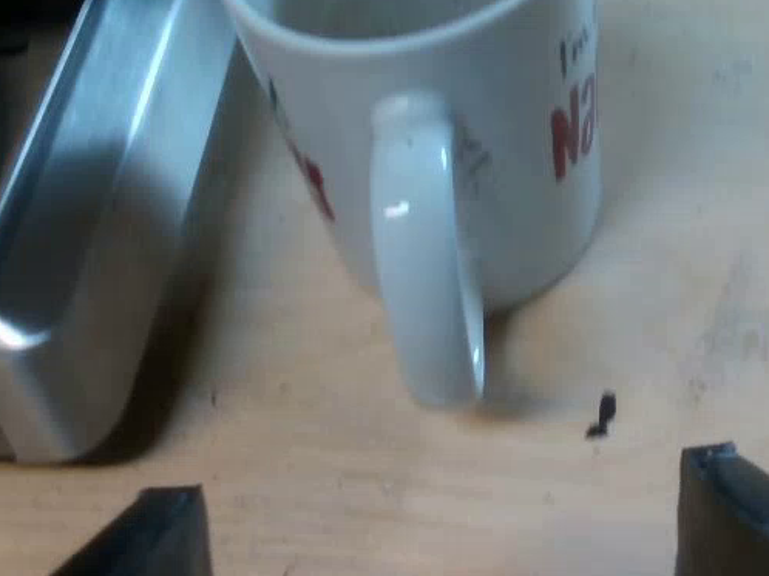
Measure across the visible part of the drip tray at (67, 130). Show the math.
Actual span ≈ 12.5 cm
Opposite edges: (78, 11), (78, 456)
Apparent span = 456 - 11 = 445 px
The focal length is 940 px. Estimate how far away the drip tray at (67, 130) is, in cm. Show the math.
Distance from the camera = focal length × actual span / apparent span = 940 × 12.5 / 445 = 26.4 cm
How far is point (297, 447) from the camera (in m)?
0.248
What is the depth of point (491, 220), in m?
0.225
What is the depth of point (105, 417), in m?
0.237
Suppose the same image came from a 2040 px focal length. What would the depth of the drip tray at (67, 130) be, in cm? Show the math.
Distance from the camera = focal length × actual span / apparent span = 2040 × 12.5 / 445 = 57.3 cm
